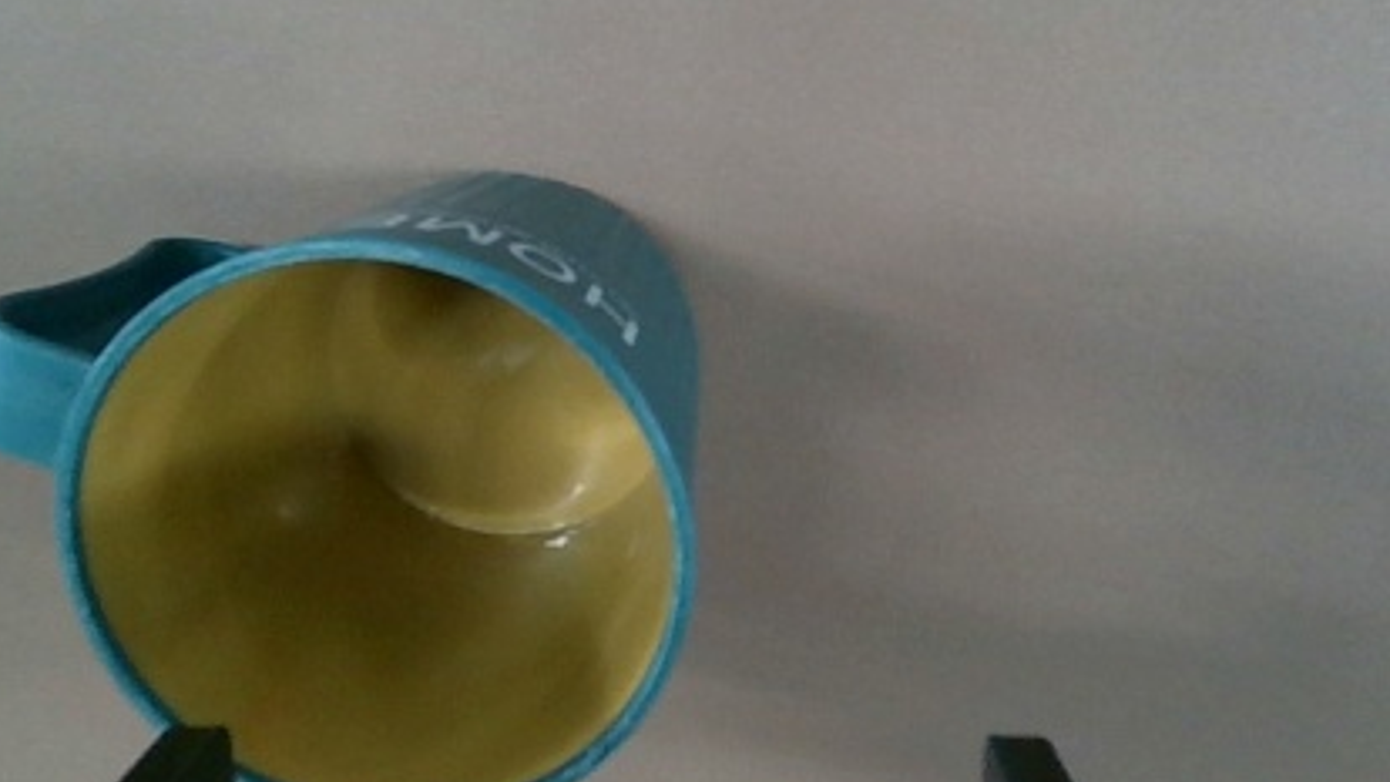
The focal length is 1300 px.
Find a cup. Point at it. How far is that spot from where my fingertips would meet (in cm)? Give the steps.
Where the fingertips would meet: at (621, 766), depth ≈ 16.4 cm
Cup: at (367, 458), depth ≈ 26.1 cm
Forward = object depth - fingertip depth = 26.1 - 16.4 = 9.7 cm
Right of the fingertips ≈ -5.7 cm
Down from the fingertips ≈ -2.7 cm
Total distance = sqrt(forward^2 + right^2 + down^2) = sqrt(9.7^2 + (-5.7)^2 + (-2.7)^2) = 11.6 cm
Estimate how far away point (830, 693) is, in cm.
26.9
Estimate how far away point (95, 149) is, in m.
0.252
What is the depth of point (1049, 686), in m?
0.267
